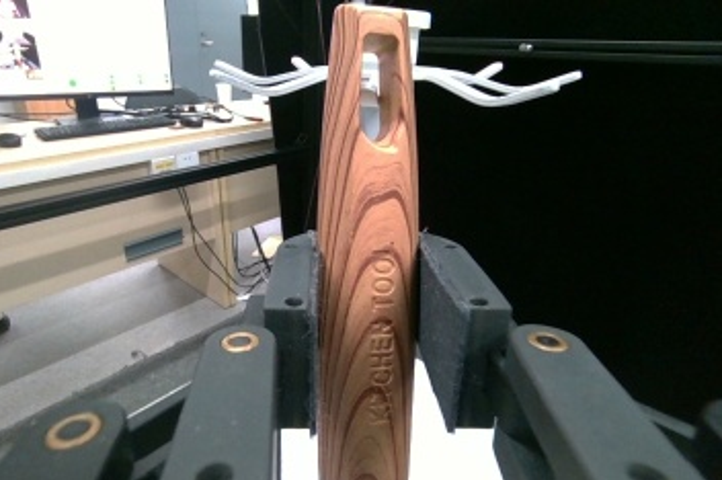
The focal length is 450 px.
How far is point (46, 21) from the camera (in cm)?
138.1
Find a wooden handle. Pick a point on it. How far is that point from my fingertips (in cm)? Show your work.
Where the fingertips would meet: pixel (358, 275), depth ≈ 11.4 cm
Wooden handle: pixel (366, 214), depth ≈ 9.4 cm
Forward = object depth − fingertip depth = 9.4 − 11.4 = -2.0 cm
Right of the fingertips ≈ 0.0 cm
Down from the fingertips ≈ -1.4 cm
Distance = √(forward² + right² + down²) = √((-2.0)² + 0.0² + (-1.4)²) = 2.4 cm
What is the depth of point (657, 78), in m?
0.88
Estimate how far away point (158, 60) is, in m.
1.65
